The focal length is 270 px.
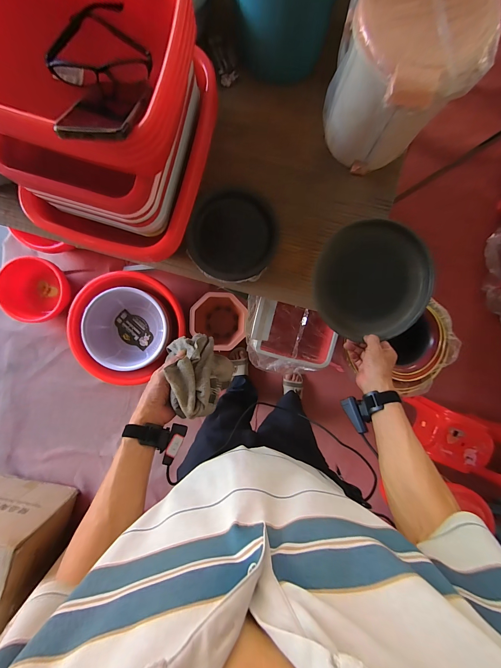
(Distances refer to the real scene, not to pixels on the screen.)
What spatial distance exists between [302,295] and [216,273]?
221 millimetres

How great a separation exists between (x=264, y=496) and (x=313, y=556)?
0.09 m

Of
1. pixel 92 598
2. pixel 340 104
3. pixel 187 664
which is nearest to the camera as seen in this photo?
pixel 187 664

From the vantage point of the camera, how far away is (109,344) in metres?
1.21

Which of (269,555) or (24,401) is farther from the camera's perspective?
(24,401)

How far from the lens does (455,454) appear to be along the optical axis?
3.817ft

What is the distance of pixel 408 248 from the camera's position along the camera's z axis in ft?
1.81

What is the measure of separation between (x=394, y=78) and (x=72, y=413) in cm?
165.3

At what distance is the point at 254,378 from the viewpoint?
4.371ft

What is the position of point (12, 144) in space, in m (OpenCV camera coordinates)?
(-0.388, -0.309, 0.432)

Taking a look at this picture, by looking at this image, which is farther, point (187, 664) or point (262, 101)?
point (262, 101)

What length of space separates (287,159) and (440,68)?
1.076ft

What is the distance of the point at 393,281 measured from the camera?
22.70 inches

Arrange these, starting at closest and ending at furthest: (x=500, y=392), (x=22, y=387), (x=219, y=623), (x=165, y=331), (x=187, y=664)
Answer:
(x=187, y=664), (x=219, y=623), (x=165, y=331), (x=22, y=387), (x=500, y=392)

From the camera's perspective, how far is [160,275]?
123.9 cm

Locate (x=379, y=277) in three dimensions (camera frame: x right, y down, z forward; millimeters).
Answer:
(282, -123, 580)

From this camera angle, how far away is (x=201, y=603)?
0.655 feet

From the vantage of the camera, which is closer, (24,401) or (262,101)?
(262,101)

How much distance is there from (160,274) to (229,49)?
0.81 metres

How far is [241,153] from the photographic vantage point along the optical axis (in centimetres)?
67.4

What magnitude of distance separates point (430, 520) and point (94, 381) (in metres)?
1.40

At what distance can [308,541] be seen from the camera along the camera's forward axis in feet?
0.81

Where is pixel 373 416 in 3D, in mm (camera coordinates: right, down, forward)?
(220, 149, 477)
